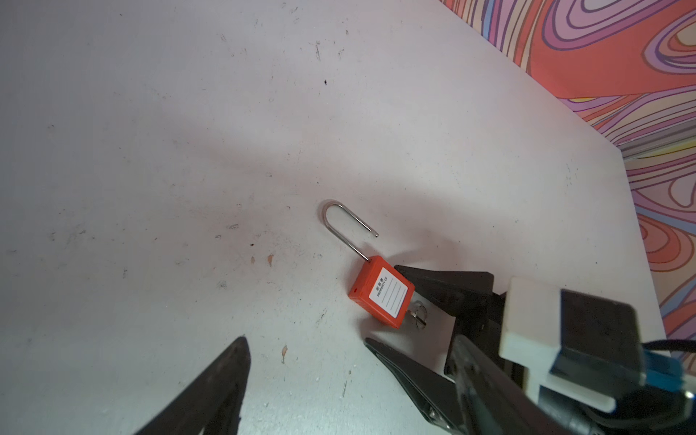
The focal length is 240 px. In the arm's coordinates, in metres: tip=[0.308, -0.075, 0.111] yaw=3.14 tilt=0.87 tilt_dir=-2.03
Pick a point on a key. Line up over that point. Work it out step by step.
Key: pixel (417, 314)
Going straight down, the gripper lands at: (284, 324)
Gap right in the picture ~ 0.127 m
Gap up in the picture ~ 0.000 m
Picture right, in the arm's axes = (cos(yaw), sin(yaw)) = (cos(3.14), sin(3.14)) = (-1.000, 0.002)
Picture up, in the arm's axes = (-sin(yaw), cos(yaw)) = (-0.002, -1.000)
Move = gap right * picture right + gap up * picture up = 0.127 * (-1.000, 0.002) + 0.000 * (-0.002, -1.000) = (-0.127, 0.000) m
New position = tip + move = (0.308, -0.075) + (-0.127, 0.000) = (0.181, -0.075) m
Distance to move = sqrt((-0.127)**2 + 0.000**2) = 0.127 m
Lined up before moving (within 0.02 m)? 0.127 >= 0.02, so no
